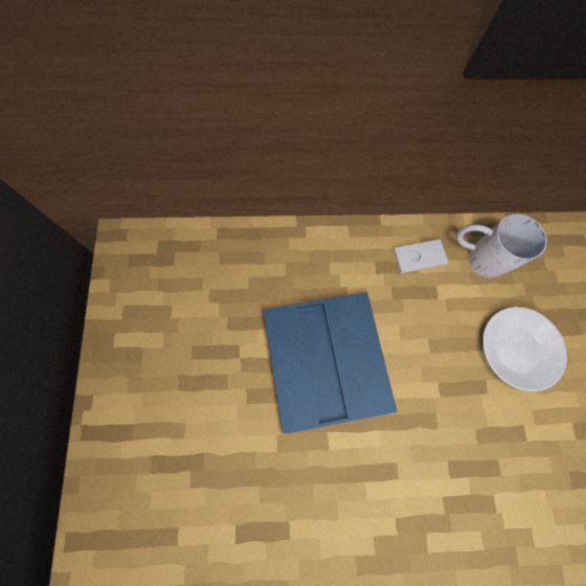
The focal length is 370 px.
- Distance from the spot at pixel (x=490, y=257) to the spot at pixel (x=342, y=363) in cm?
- about 30.4 centimeters
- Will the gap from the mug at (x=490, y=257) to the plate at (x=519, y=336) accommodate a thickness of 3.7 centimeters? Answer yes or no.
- yes
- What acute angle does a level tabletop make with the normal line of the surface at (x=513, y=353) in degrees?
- about 90°
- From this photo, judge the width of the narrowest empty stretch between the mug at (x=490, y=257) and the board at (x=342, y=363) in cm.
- about 18.6 centimeters
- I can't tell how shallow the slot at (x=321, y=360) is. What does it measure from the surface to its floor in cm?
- about 1.1 centimeters
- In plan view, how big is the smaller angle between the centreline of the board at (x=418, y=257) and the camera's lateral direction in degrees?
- about 12°
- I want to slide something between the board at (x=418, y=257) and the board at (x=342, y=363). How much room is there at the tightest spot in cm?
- about 7.7 centimeters
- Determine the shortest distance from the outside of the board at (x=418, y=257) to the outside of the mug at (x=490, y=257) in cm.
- about 2.7 centimeters
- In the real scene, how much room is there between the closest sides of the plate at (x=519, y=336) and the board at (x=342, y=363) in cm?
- about 16.6 centimeters
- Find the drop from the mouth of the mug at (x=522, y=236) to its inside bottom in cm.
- about 10.1 centimeters
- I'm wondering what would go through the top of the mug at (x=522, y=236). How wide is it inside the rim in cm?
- about 7.6 centimeters
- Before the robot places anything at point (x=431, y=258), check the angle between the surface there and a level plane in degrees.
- about 1°
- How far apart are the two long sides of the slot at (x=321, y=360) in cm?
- about 4.6 centimeters
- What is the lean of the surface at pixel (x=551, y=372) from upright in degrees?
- about 54°
